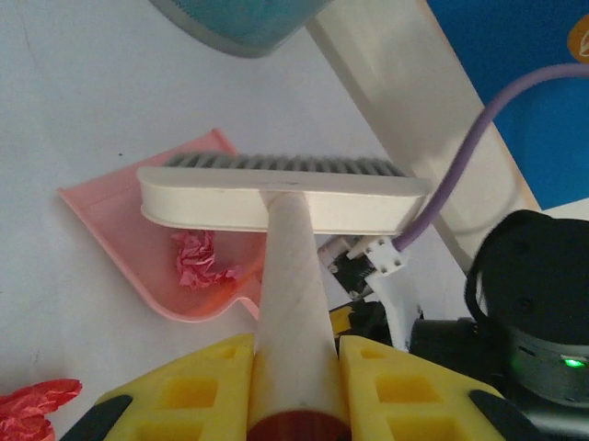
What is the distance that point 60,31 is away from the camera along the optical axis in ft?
0.87

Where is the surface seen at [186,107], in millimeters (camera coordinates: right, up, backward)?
(-96, 99, -319)

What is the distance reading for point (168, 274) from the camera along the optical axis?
26.3 cm

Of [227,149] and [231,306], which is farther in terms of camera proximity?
[227,149]

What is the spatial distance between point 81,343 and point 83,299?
0.087ft

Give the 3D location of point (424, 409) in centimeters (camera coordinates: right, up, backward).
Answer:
(2.2, -3.3, -6.2)

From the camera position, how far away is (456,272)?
559 millimetres

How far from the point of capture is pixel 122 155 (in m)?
0.27

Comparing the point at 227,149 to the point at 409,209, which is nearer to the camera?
the point at 409,209

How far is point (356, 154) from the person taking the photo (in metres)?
0.47

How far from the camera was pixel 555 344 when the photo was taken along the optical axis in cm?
12.6

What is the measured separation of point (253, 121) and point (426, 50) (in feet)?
0.93

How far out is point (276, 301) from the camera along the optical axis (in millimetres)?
105

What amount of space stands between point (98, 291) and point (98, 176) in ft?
0.26

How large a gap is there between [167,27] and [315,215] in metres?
0.27

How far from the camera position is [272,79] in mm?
409
